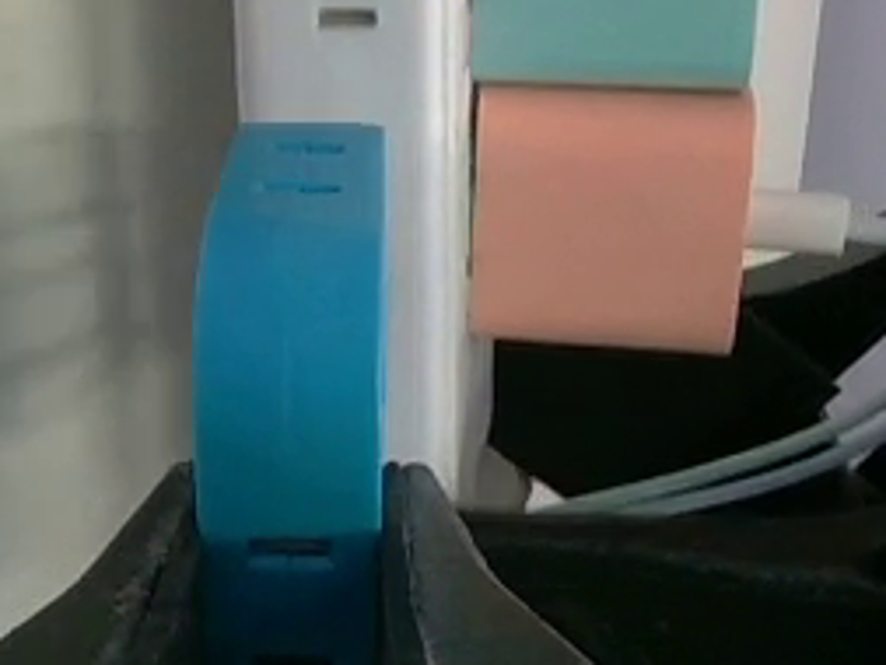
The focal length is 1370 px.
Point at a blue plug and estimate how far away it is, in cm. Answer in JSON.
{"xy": [295, 334], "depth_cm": 12.2}
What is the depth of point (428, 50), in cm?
17.8
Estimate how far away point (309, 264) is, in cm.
12.3
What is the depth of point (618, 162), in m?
0.204
